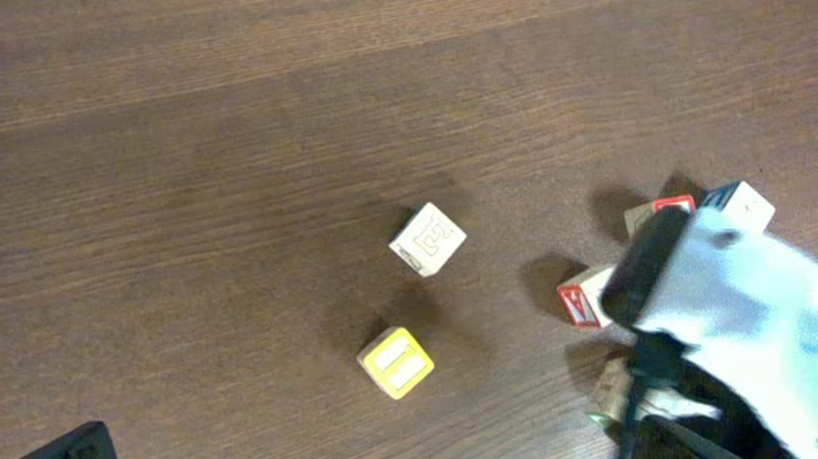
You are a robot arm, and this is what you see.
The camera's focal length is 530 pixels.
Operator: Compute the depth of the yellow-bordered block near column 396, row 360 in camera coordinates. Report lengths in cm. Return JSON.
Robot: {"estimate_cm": 29}
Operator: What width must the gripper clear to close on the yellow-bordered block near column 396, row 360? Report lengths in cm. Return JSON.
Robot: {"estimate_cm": 3}
